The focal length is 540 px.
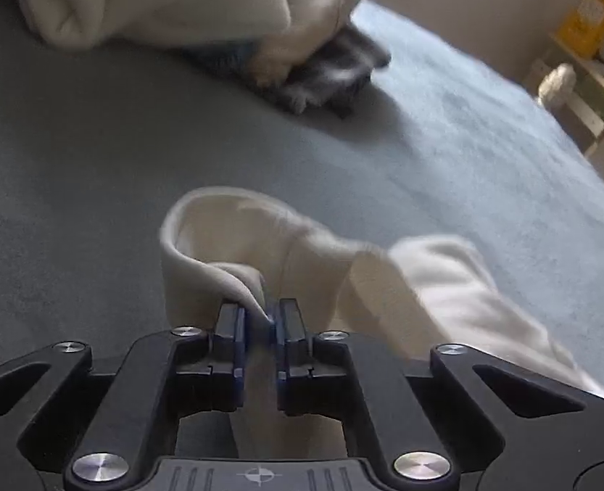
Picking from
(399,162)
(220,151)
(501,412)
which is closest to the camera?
(501,412)

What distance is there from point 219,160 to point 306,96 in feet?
0.458

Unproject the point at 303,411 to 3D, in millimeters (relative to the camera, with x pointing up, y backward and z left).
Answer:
(-33, -103, -1)

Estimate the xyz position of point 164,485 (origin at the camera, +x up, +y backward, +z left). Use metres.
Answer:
(-0.030, -0.061, 0.016)

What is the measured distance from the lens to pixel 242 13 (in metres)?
0.400

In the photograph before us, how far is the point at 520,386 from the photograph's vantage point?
0.086m

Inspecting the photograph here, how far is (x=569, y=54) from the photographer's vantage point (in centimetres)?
168.0

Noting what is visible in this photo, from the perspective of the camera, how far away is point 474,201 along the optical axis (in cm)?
55.2

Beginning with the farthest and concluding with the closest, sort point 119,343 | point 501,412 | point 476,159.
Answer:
point 476,159 > point 119,343 > point 501,412

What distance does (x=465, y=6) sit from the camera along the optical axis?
169.0 cm

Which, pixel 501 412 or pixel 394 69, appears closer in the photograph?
pixel 501 412

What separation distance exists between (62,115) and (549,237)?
0.559m

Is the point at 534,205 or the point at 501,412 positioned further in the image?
the point at 534,205

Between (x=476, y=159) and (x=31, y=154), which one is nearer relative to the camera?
(x=31, y=154)

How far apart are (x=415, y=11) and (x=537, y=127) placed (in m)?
0.862

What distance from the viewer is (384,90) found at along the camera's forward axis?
0.645 m

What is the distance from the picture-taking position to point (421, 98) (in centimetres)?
71.7

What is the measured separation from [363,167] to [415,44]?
59.2 cm

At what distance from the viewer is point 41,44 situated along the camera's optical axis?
33.0 cm

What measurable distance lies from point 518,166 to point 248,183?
0.533 meters

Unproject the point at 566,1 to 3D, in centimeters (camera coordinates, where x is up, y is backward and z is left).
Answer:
(87.1, -168.5, -100.9)

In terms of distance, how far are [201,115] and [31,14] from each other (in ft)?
0.487

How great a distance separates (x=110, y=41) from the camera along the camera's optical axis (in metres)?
0.381
